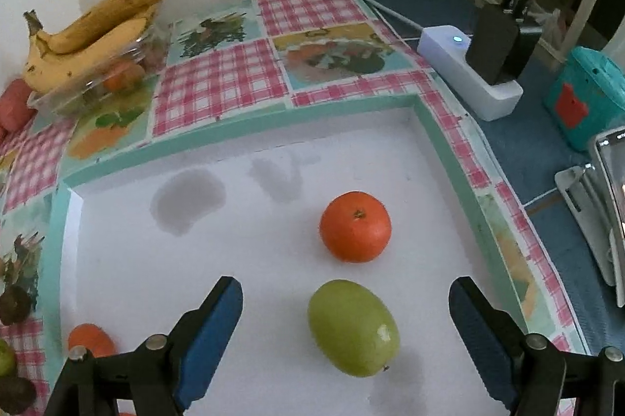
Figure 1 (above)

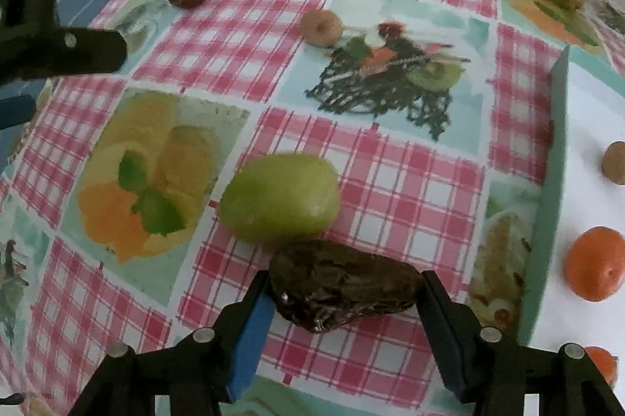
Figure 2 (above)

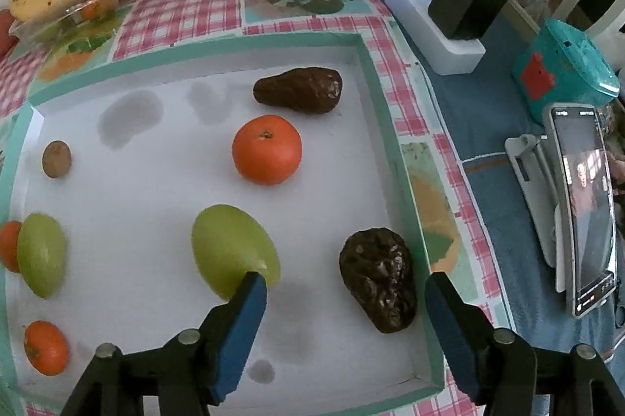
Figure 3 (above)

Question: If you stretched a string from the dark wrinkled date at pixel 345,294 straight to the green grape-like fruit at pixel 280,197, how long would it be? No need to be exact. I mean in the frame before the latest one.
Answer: 4 cm

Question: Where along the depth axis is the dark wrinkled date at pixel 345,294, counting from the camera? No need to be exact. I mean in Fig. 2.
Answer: 10 cm

